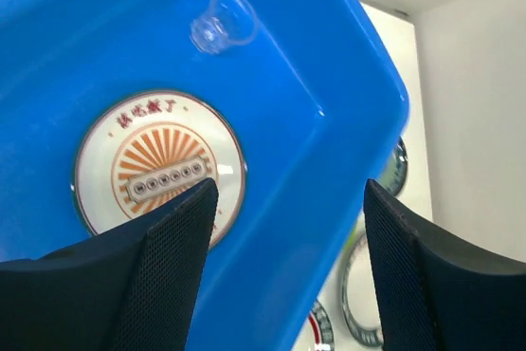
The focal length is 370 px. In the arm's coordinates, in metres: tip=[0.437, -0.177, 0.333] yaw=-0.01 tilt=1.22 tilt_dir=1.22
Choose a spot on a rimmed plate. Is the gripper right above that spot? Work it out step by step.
Rimmed plate: at (158, 141)
Going straight down, the gripper lands at: (93, 203)
Gap right in the picture ≈ 0.060 m
Gap up in the picture ≈ 0.073 m
Picture right, in the arm's axes = (cos(yaw), sin(yaw)) = (cos(-0.01), sin(-0.01)) = (1.000, -0.010)
Picture up, in the arm's axes = (-sin(yaw), cos(yaw)) = (0.010, 1.000)
Move = gap right × picture right + gap up × picture up = 0.060 × (1.000, -0.010) + 0.073 × (0.010, 1.000) = (0.061, 0.072) m
New position = tip + move = (0.437, -0.177) + (0.061, 0.072) = (0.498, -0.105) m
Distance to move = √(0.061² + 0.072²) = 0.094 m
Lined up (within 0.02 m)? 0.094 ≥ 0.02, so no
